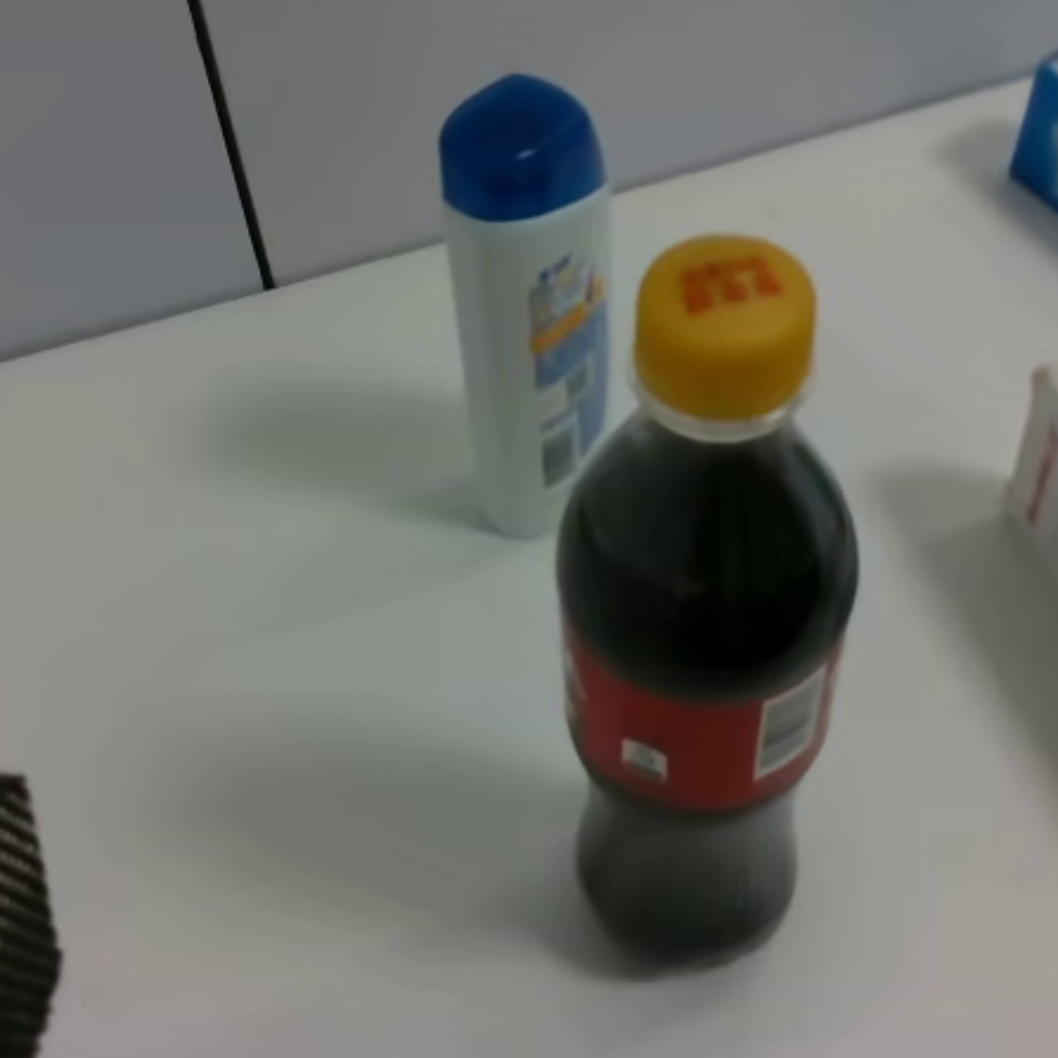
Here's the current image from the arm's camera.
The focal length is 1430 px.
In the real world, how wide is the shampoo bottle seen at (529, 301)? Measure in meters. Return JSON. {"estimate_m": 0.044}
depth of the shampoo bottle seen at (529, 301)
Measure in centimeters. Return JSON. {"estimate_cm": 39.3}
